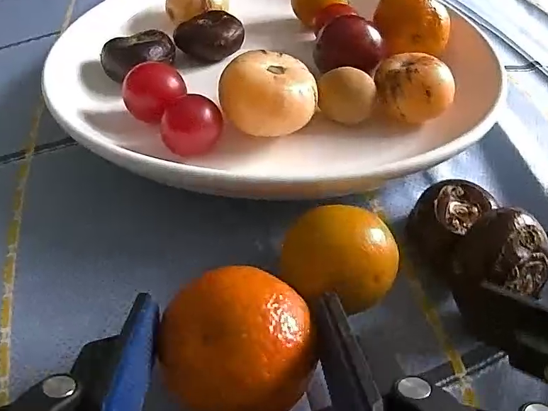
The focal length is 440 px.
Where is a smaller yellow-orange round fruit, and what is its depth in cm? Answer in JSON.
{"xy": [269, 93], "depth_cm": 18.0}
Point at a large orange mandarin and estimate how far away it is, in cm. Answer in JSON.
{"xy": [237, 333], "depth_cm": 10.4}
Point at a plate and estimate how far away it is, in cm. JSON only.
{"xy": [242, 157], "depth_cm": 19.2}
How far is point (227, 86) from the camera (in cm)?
18.4
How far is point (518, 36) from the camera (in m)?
0.305
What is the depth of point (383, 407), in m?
0.073
